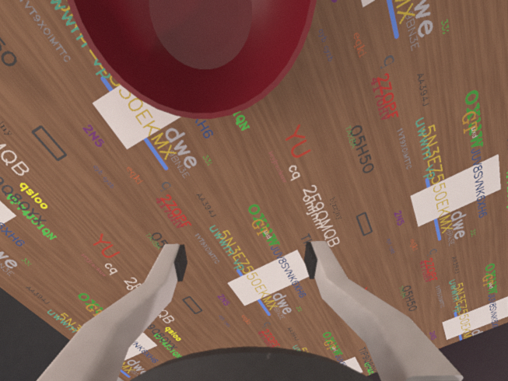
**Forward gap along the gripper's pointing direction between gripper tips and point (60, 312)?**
6.5 centimetres.

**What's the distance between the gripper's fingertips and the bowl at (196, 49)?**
13.4 centimetres.

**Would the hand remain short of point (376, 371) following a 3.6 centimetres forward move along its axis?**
Yes.

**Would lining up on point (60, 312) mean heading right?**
No.

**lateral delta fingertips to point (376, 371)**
Right 17.5 centimetres.

